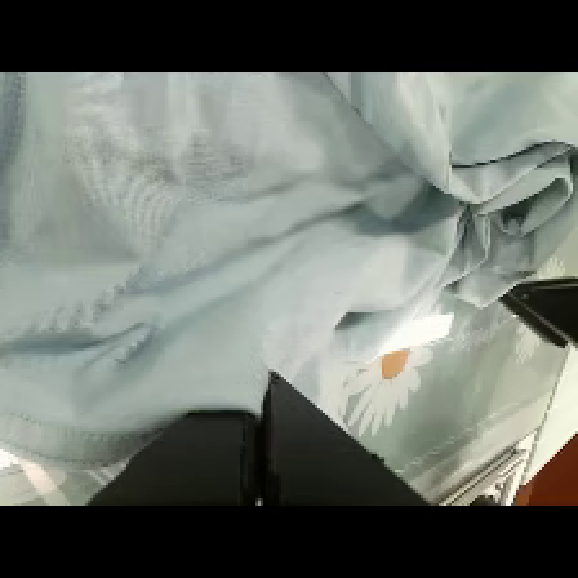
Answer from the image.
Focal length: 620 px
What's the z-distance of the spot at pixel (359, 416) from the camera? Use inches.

16 inches

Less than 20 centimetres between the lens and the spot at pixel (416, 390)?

Nope

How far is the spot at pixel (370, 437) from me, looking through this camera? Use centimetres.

43 centimetres

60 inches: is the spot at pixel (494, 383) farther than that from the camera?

Nope

